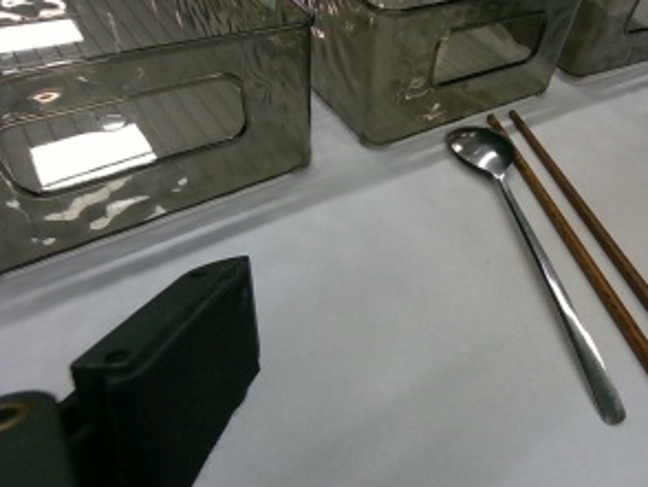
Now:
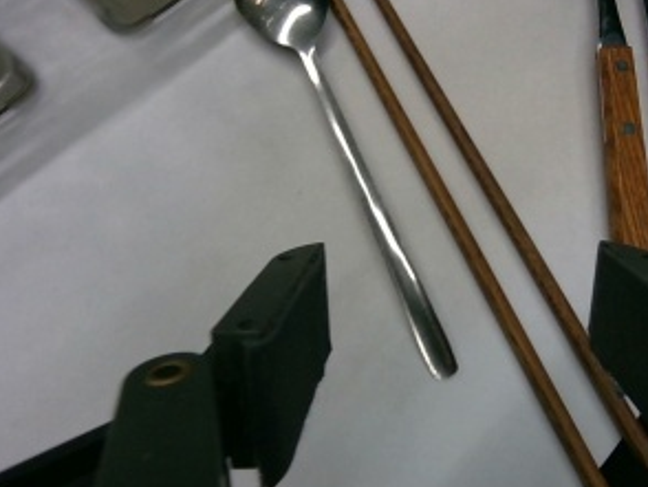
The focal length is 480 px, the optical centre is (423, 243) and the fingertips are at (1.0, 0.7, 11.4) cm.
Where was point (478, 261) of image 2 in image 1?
[636, 332]
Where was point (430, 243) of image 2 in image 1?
[593, 313]
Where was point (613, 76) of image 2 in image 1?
out of view
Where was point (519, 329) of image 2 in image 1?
out of view
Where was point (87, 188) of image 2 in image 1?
[330, 228]
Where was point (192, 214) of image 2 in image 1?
[404, 259]
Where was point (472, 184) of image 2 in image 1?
[622, 278]
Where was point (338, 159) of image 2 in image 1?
[518, 244]
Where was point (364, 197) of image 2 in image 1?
[542, 271]
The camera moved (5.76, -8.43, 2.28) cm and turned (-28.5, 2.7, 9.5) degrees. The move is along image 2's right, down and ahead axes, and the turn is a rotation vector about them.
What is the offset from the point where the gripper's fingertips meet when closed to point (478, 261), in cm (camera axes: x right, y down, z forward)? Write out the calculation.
Match in image 1: (636, 332)
Lens distortion: small
Corrected for the turn = (636, 332) rotated by (28.5, -2.7, -9.5) degrees = (611, 52)
Shift in y = 52 - 261 = -209 px
Pixels from centre = 52 - 243 = -191 px
Depth = (focal length * move down - pixels from centre * move ahead) / shift = (480 * (-8.43) - (-191) * 2.28) / (-209) = (-4046.4 - (-435.48)) / (-209) = -3610.92 / (-209) = 17.3 cm
Right of the camera = (x - centre x) * depth / focal length = (478 - 423) * 17.3 / 480 = 2.0 cm
Down from the camera = (y - centre y) * depth / focal length = (261 - 243) * 17.3 / 480 = 0.6 cm
Offset = (right, down, depth) - fingertips = (2.0, 0.6, 17.3) - (1.0, 0.7, 11.4) = (1.0, -0.1, 5.9) cm
Would closing now pinch that exact spot? no
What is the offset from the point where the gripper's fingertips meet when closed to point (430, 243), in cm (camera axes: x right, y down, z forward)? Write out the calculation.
Match in image 1: (593, 313)
Lens distortion: small
Corrected for the turn = (593, 313) rotated by (28.5, -2.7, -9.5) degrees = (567, 38)
Shift in y = 38 - 243 = -205 px
Pixels from centre = 38 - 243 = -205 px
Depth = (focal length * move down - pixels from centre * move ahead) / shift = (480 * (-8.43) - (-205) * 2.28) / (-205) = (-4046.4 - (-467.4)) / (-205) = -3579 / (-205) = 17.5 cm
Right of the camera = (x - centre x) * depth / focal length = (430 - 423) * 17.5 / 480 = 0.3 cm
Down from the camera = (y - centre y) * depth / focal length = (243 - 243) * 17.5 / 480 = 0.0 cm
Offset = (right, down, depth) - fingertips = (0.3, 0.0, 17.5) - (1.0, 0.7, 11.4) = (-0.7, -0.7, 6.1) cm
Would closing now pinch that exact spot? no
